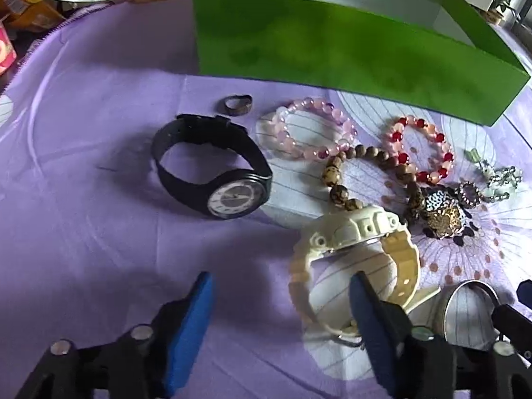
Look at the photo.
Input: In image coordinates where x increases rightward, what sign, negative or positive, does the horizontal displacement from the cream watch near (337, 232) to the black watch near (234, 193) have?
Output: negative
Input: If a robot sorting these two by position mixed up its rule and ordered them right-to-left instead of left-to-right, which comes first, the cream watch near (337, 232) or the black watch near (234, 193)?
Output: the cream watch
